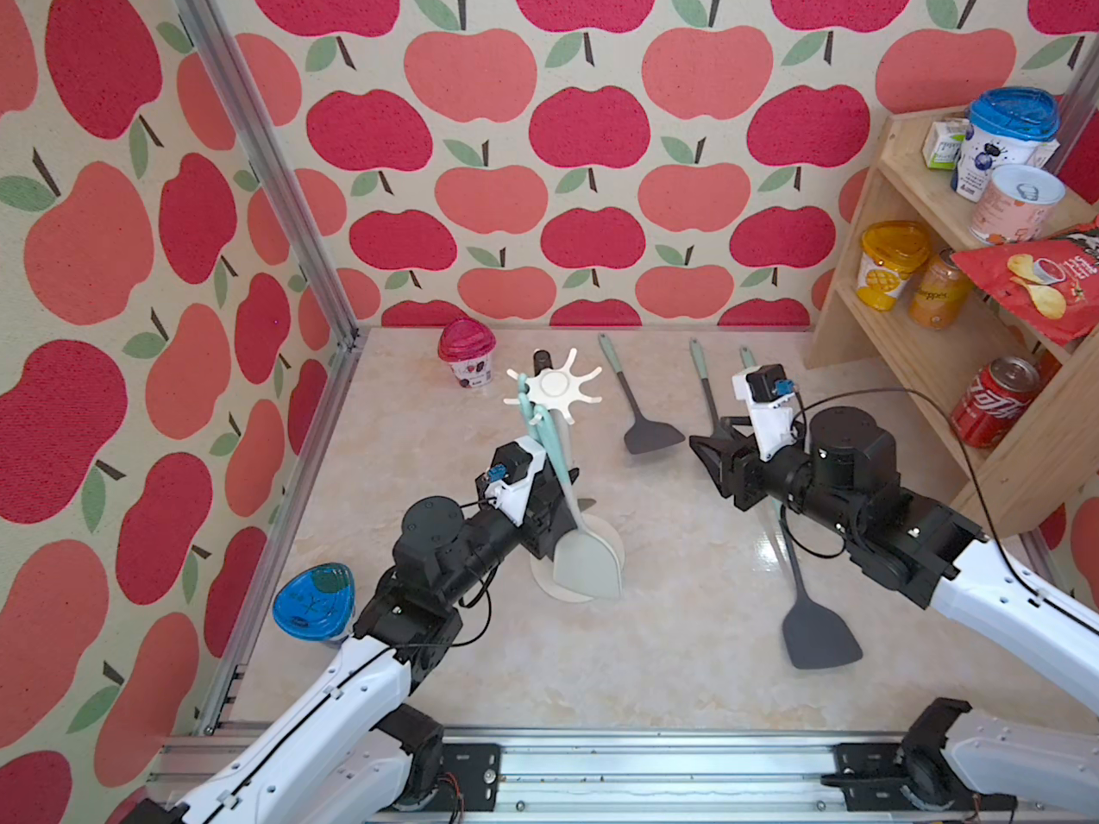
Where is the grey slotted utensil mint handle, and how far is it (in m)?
(813, 637), 0.883 m
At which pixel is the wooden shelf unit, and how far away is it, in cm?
(1007, 415), 73.5 cm
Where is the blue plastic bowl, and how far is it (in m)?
(316, 602), 0.792 m
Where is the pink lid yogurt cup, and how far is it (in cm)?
(465, 345), 107.2 cm
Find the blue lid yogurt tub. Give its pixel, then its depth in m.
(1005, 127), 0.706 m
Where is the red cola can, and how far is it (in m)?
(989, 406), 0.739 m
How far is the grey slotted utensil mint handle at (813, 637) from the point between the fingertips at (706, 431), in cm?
37.4
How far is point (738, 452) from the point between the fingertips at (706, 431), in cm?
8.9
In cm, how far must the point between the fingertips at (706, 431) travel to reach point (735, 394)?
10.3
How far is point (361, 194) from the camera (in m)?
1.045
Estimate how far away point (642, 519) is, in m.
0.982
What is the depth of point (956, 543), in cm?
52.3
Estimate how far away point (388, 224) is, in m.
1.091
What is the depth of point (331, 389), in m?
1.209
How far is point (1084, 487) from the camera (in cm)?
90.2
